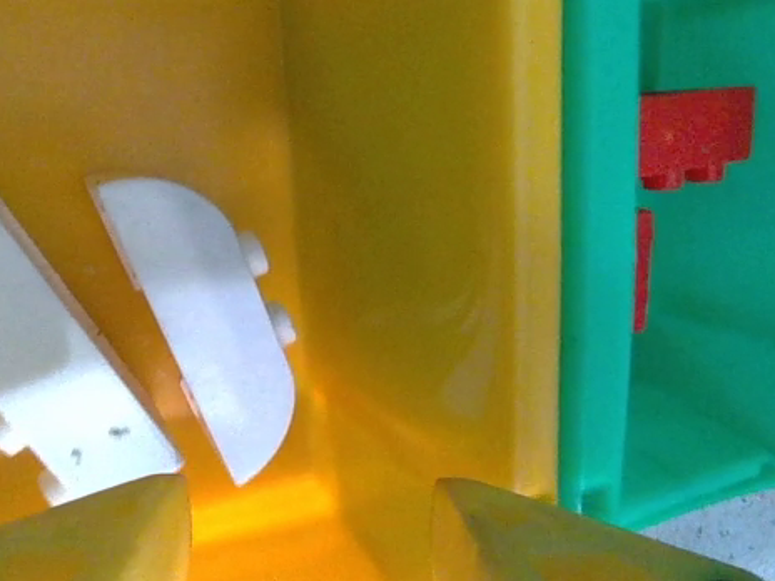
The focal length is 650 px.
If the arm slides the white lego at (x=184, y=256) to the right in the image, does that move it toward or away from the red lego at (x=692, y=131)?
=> toward
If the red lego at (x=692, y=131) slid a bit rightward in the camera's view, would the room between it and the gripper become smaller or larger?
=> larger
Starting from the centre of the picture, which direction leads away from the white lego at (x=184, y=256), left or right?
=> right
